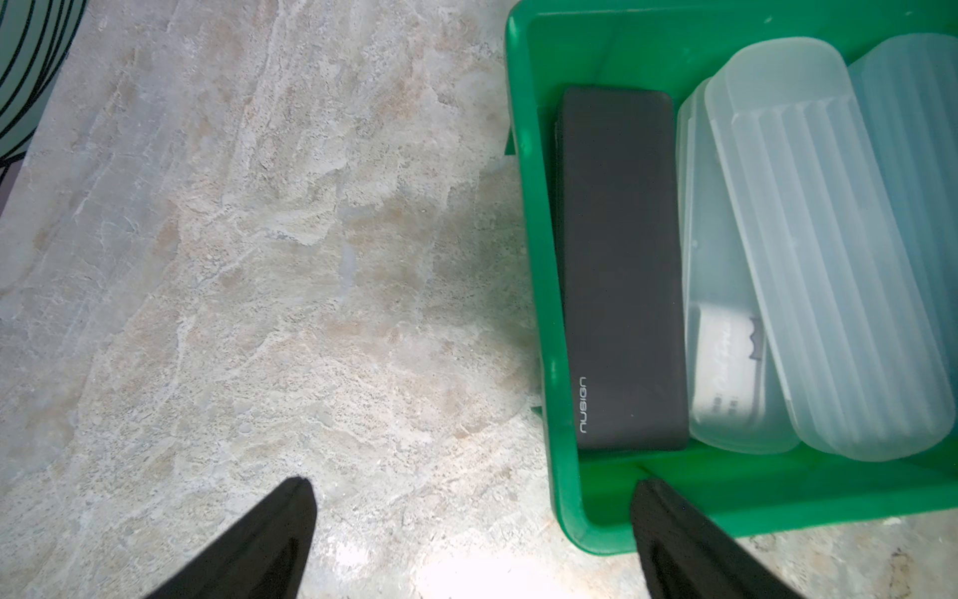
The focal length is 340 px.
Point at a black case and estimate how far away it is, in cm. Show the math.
Pixel: (616, 194)
Endpoints: (610, 88), (626, 449)
Size in the image = √((626 - 610)² + (449 - 88)²) = 361 px
Real size ≈ 19.1 cm
Distance from the camera = focal length · real size / size in the image = 340 · 19.1 / 361 = 18.0 cm
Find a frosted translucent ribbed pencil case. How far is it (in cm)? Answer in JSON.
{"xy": [856, 354], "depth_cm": 18.3}
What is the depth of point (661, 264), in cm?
19.0
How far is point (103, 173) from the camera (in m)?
0.213
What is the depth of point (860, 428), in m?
0.179
